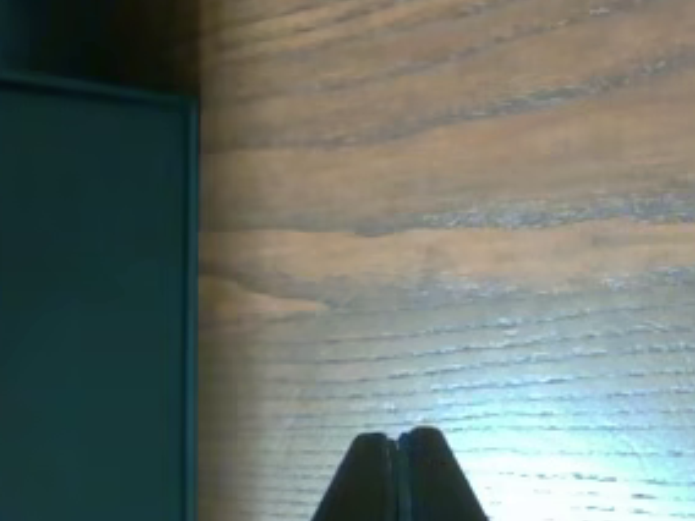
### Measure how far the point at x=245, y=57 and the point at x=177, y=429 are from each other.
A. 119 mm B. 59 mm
A. 119 mm

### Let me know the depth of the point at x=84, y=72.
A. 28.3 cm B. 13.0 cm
A. 28.3 cm

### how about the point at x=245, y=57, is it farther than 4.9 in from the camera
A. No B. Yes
B. Yes

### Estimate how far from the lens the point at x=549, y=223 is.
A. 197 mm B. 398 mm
A. 197 mm

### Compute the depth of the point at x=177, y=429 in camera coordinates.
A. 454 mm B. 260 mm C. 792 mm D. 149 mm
B. 260 mm

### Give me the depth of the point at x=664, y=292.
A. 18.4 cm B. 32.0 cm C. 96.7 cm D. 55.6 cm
A. 18.4 cm

